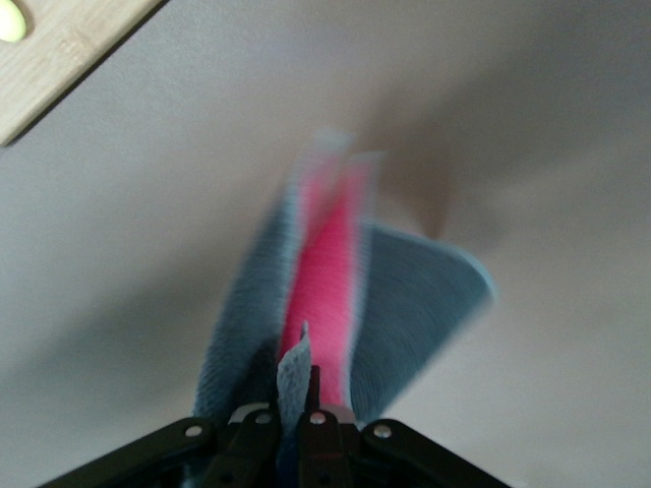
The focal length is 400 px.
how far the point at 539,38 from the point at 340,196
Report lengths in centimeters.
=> Approx. 14.9 centimeters
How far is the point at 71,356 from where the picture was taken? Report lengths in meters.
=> Approx. 0.361 meters
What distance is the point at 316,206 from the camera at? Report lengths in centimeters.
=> Approx. 27.7 centimeters
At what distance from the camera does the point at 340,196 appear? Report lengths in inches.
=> Approx. 10.8 inches
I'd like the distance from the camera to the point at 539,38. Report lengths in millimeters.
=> Approx. 221 millimeters
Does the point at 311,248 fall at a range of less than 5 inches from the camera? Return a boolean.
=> False
